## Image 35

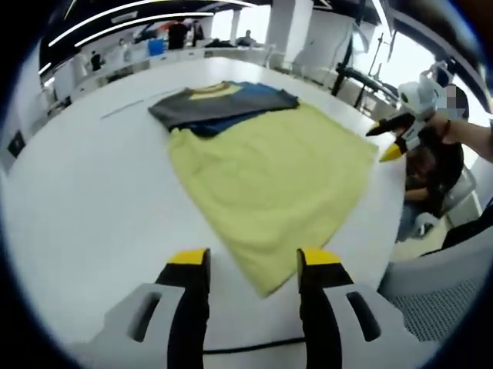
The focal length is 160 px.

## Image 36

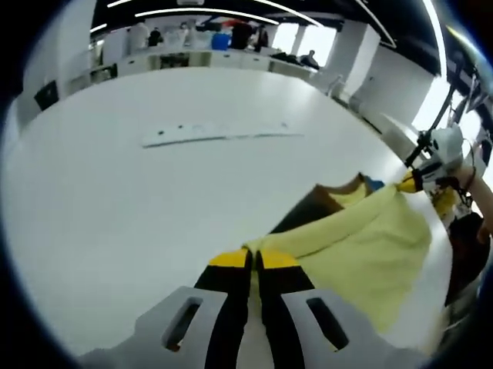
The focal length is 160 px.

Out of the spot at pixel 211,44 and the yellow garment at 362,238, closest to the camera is the yellow garment at 362,238.
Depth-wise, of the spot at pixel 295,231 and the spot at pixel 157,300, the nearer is the spot at pixel 157,300.
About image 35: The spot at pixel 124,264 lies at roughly 97 mm from the camera.
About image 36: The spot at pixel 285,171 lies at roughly 217 mm from the camera.
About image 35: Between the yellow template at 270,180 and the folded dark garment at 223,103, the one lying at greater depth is the folded dark garment.
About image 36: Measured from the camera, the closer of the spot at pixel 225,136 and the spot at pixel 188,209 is the spot at pixel 188,209.
